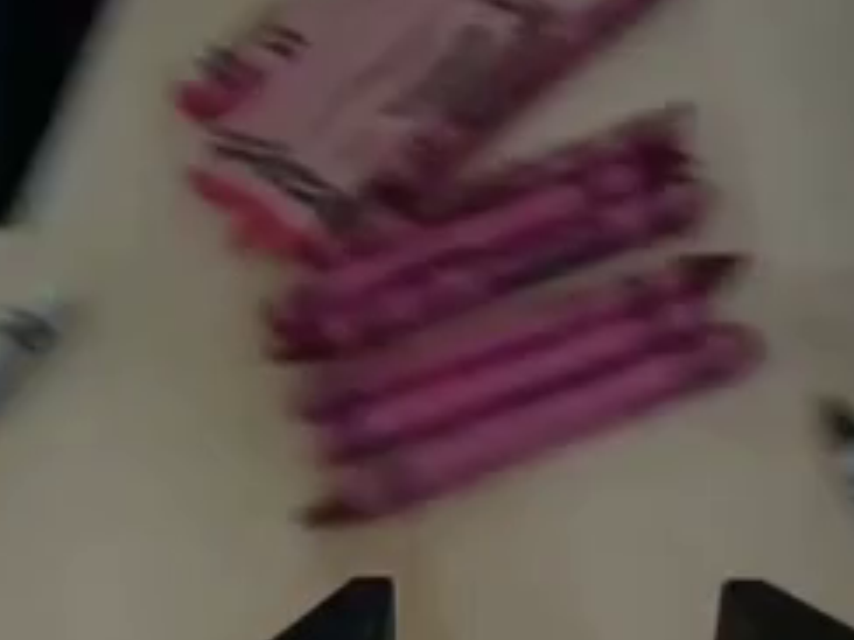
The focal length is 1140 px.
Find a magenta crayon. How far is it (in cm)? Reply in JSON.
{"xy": [351, 326], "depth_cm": 21.9}
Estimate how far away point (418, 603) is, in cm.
20.7
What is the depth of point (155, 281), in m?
0.23
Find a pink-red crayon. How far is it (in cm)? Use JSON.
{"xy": [390, 484], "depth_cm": 21.0}
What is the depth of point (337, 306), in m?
0.22
